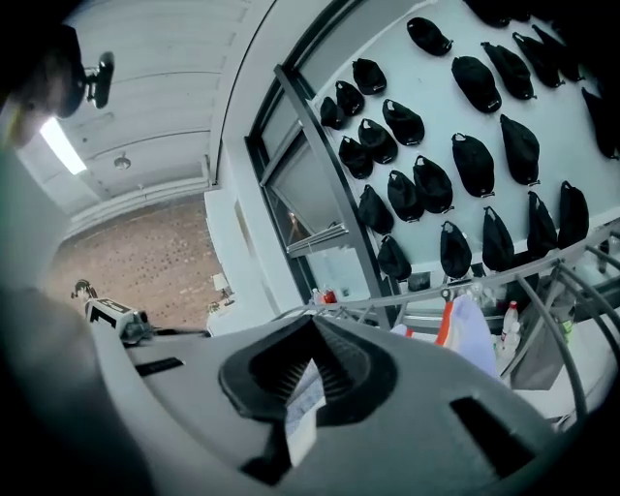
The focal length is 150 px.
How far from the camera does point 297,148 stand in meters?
1.05

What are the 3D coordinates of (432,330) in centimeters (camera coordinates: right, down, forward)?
(67.2, 48.7, 61.1)

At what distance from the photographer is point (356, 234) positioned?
782 mm

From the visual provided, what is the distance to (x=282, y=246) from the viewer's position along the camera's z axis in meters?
1.51

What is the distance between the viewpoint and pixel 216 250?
1953 mm

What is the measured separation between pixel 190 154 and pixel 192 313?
233.0cm

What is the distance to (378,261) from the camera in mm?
772

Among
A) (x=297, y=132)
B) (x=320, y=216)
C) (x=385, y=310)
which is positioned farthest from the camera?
(x=320, y=216)

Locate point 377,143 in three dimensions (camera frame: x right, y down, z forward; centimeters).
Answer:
(29.8, -45.9, 56.4)

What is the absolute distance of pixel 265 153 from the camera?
1.58 meters

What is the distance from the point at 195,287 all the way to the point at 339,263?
209.9 centimetres

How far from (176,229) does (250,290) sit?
1.71 meters

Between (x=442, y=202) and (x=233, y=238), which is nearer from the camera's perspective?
(x=442, y=202)

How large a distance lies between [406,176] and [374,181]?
0.588ft

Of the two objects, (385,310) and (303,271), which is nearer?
(385,310)

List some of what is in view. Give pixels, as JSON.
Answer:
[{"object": "cloth", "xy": [301, 405]}]

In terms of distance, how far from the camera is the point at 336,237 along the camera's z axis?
0.95m

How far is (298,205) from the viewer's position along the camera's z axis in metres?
1.48
